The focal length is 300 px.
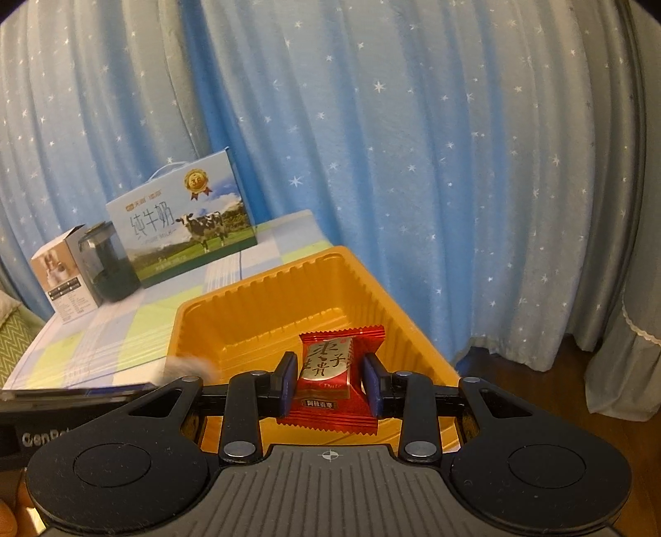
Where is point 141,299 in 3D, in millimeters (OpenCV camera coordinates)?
(-374, 27, 536)

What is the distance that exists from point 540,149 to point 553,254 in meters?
0.312

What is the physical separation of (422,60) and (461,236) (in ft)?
1.646

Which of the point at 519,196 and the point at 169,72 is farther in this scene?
the point at 519,196

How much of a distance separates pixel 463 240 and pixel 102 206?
3.669ft

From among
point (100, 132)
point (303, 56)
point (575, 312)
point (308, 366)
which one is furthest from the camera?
point (575, 312)

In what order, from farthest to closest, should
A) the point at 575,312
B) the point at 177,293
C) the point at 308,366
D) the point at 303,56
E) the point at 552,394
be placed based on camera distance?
the point at 575,312, the point at 552,394, the point at 303,56, the point at 177,293, the point at 308,366

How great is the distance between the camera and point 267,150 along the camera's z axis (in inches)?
26.80

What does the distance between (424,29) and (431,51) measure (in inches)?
2.45

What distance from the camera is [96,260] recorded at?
1.773 feet

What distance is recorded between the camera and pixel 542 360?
93.4 centimetres

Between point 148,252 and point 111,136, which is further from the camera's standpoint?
point 111,136

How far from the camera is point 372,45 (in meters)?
0.537

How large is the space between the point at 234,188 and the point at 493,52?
27.89 inches

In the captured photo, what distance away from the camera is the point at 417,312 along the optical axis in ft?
3.031

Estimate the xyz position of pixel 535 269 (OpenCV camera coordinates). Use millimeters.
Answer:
(635, -51, 801)

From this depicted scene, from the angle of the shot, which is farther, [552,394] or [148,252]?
[552,394]

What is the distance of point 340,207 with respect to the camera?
75.9 cm

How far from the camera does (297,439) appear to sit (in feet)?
0.762

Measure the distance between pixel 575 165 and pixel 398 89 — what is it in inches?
19.73

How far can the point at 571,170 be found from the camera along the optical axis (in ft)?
1.923

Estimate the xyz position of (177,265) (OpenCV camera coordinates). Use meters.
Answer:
(-0.310, -0.041, 0.578)

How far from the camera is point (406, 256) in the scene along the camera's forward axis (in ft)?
2.707
